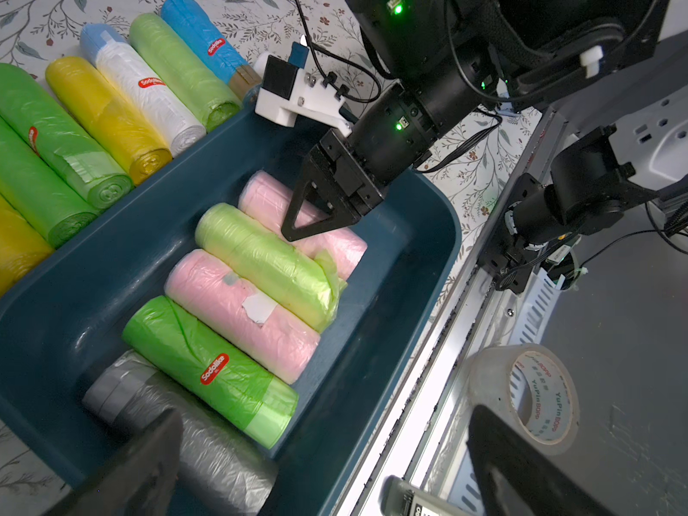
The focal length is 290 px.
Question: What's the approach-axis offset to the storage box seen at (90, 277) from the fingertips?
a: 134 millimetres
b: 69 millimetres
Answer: a: 134 millimetres

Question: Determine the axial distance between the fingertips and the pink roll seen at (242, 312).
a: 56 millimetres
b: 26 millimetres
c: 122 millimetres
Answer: c: 122 millimetres

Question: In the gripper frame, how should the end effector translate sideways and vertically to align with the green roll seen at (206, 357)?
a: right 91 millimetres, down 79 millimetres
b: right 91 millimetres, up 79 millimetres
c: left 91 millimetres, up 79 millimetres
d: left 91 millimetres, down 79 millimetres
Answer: d: left 91 millimetres, down 79 millimetres

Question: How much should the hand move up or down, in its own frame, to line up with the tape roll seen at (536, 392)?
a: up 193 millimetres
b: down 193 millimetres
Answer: b: down 193 millimetres

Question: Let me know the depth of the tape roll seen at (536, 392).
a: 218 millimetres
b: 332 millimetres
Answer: b: 332 millimetres

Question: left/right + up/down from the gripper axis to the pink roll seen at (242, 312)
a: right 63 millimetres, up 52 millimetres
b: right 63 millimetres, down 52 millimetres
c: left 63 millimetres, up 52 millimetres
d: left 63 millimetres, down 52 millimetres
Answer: d: left 63 millimetres, down 52 millimetres

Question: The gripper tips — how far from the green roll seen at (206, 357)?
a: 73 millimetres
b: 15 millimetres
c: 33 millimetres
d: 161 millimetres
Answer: d: 161 millimetres

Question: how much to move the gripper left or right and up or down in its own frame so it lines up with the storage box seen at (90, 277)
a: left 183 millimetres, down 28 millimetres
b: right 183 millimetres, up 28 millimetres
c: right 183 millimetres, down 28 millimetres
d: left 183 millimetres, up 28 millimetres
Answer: a: left 183 millimetres, down 28 millimetres

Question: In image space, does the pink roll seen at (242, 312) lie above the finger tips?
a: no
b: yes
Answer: b: yes

